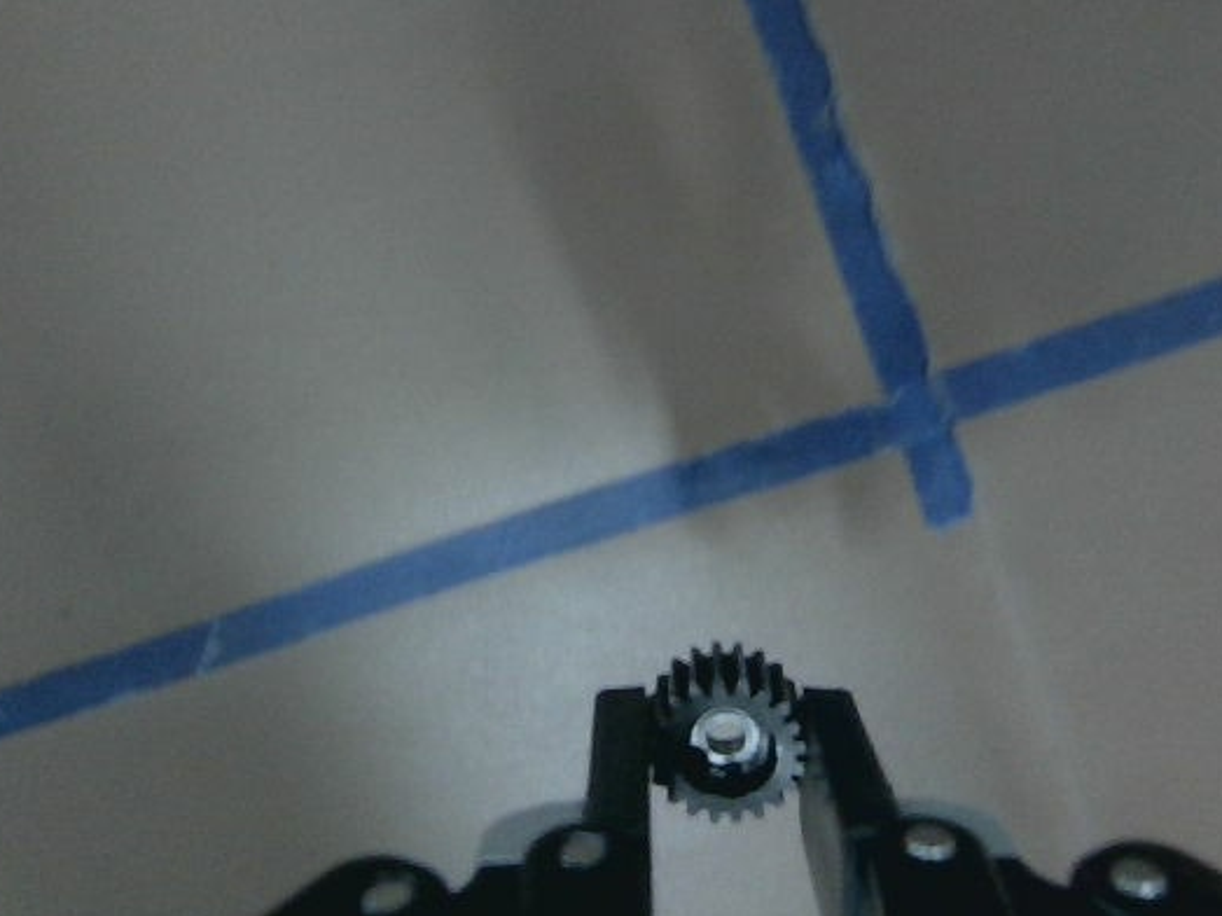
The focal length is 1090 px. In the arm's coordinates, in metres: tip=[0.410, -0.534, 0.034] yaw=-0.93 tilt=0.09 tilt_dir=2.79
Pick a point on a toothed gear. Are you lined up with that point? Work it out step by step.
Toothed gear: pixel (723, 704)
Where the gripper would land: (724, 643)
Offset right in the picture ≈ 0.000 m
Offset up in the picture ≈ 0.016 m, after correcting for the viewing angle (in raw pixels, the point is below the landing spot)
Picture right, in the arm's axes = (cos(yaw), sin(yaw)) = (cos(-0.93), sin(-0.93)) = (0.598, -0.802)
Picture up, in the arm's axes = (-sin(yaw), cos(yaw)) = (0.802, 0.598)
Move = offset right × picture right + offset up × picture up = 0.000 × (0.598, -0.802) + 0.016 × (0.802, 0.598) = (0.013, 0.010) m
New position = tip + move = (0.410, -0.534) + (0.013, 0.010) = (0.423, -0.524) m
Length of the move = √(0.013² + 0.010²) = 0.016 m
Lined up (within 0.02 m)? 0.016 < 0.02, so yes
